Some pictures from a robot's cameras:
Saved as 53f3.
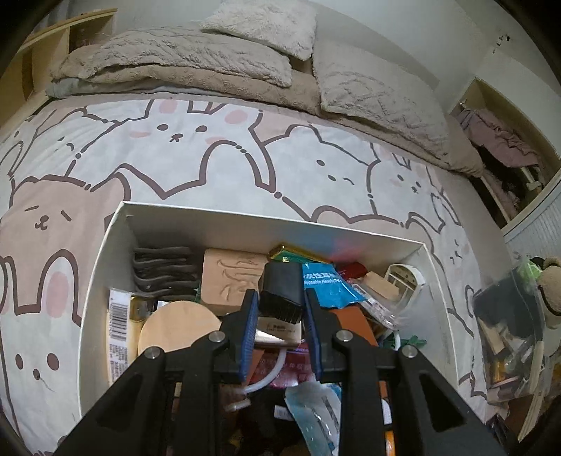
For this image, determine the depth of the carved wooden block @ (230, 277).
17.1 centimeters.
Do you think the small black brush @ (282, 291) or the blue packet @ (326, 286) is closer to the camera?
The small black brush.
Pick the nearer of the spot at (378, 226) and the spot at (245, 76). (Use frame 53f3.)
The spot at (378, 226) is closer.
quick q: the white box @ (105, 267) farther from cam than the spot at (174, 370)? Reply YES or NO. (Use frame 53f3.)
YES.
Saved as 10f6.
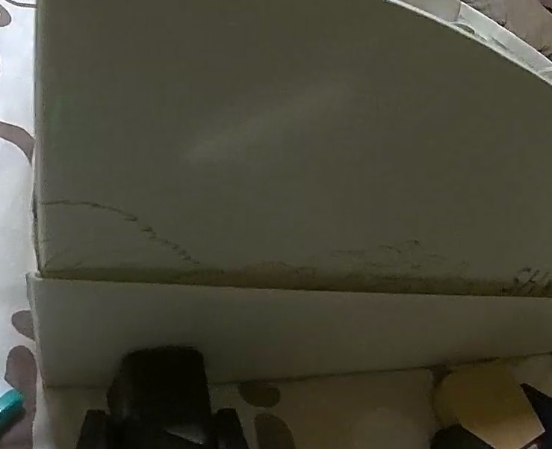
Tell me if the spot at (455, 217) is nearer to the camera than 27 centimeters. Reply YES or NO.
YES.
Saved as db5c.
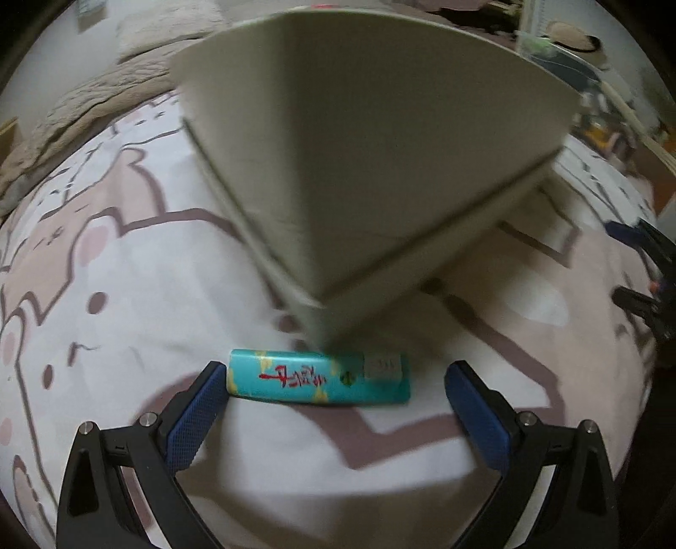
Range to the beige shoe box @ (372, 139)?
Approximately 4.1 centimeters.
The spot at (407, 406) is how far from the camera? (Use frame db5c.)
The spot at (407, 406) sits about 9.9 centimeters away.
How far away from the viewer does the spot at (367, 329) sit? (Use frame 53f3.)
That's 15.3 centimeters.
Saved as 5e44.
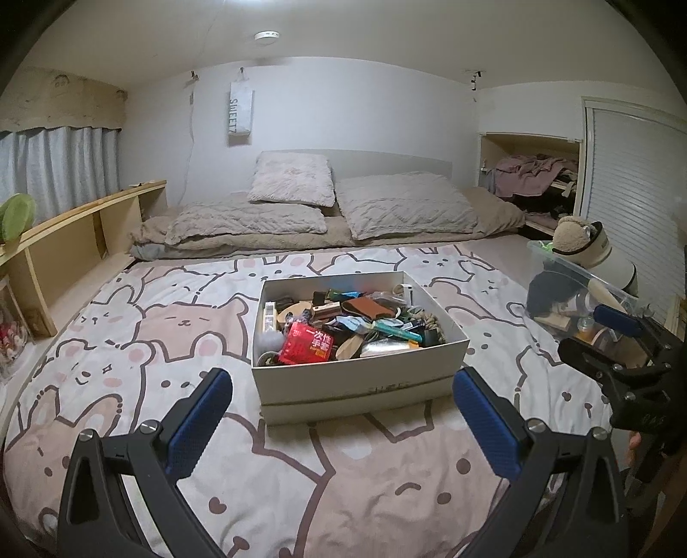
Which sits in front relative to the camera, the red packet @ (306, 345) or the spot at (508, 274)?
The red packet @ (306, 345), by the look of it.
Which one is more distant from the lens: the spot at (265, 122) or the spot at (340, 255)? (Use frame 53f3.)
The farther one is the spot at (265, 122).
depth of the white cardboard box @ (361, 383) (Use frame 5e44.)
That's 33.8 centimeters.
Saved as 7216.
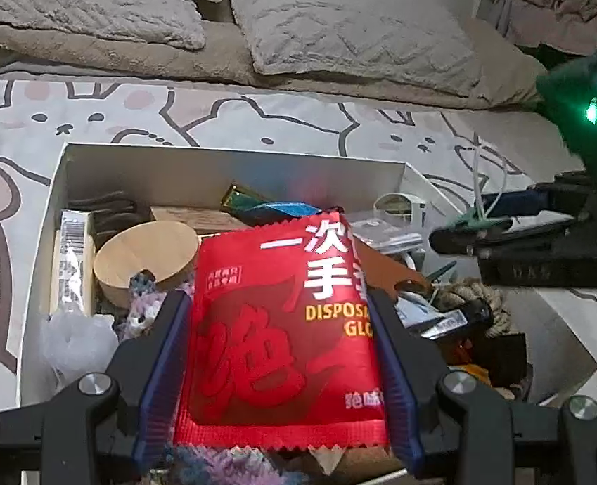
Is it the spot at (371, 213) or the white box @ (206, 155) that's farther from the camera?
The more distant is the spot at (371, 213).
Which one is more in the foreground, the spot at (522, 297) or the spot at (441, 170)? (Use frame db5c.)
That's the spot at (441, 170).
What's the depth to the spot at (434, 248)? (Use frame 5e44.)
It's 101.9 centimeters away.
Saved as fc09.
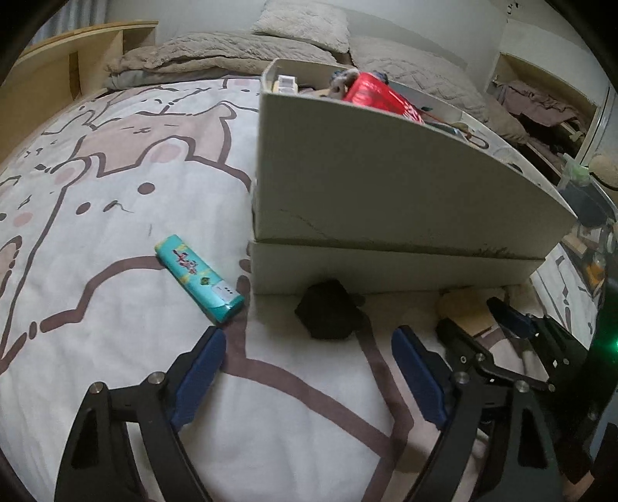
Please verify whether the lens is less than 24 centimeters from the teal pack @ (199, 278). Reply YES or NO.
YES.
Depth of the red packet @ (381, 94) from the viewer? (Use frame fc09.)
10.8 centimeters from the camera.
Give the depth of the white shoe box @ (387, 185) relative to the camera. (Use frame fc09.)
The white shoe box @ (387, 185) sits about 9.3 centimeters away.
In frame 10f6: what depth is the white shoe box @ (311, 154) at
It's roughly 8.8 centimeters from the lens.
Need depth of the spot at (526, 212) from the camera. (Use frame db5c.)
It's roughly 16.3 centimeters from the lens.
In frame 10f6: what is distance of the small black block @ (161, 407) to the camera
Around 10.1 centimeters.
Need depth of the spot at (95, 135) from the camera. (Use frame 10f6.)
Somewhere near 7.2 centimeters.
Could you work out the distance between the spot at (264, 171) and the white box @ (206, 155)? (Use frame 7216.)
The distance is about 5.2 centimeters.
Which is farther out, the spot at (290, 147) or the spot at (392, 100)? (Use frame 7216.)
It's the spot at (392, 100).
